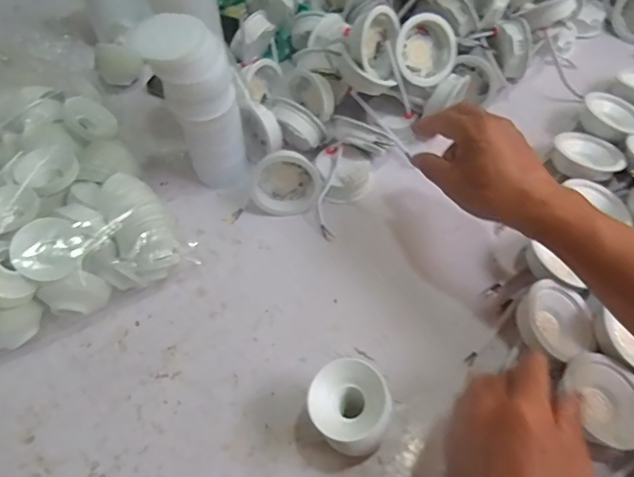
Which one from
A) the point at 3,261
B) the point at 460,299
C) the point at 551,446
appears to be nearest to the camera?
the point at 551,446

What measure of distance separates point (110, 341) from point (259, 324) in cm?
14.0

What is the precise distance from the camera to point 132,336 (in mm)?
457

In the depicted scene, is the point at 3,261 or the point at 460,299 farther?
the point at 460,299

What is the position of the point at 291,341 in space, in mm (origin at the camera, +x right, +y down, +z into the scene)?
(-23, 96, 451)

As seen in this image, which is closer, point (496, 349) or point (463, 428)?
point (463, 428)

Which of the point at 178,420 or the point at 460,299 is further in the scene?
the point at 460,299

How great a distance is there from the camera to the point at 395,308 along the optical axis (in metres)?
0.459

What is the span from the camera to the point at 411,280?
0.477 meters

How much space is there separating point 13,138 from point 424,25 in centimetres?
47.0

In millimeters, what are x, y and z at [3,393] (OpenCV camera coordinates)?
(-280, 138, 434)

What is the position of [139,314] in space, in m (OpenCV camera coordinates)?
(-0.171, 0.073, 0.469)

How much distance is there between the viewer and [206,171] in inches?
21.24

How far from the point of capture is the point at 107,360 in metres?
0.446

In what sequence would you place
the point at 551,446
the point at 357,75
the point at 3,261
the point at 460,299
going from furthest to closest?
the point at 357,75 → the point at 460,299 → the point at 3,261 → the point at 551,446

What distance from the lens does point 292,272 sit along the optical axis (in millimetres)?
487

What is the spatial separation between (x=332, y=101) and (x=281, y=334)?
268mm

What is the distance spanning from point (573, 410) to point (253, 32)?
0.523 m

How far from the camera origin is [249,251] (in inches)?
19.78

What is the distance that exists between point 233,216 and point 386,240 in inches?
6.54

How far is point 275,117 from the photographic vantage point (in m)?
0.520

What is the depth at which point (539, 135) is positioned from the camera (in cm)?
58.1

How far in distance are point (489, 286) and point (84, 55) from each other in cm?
60.2
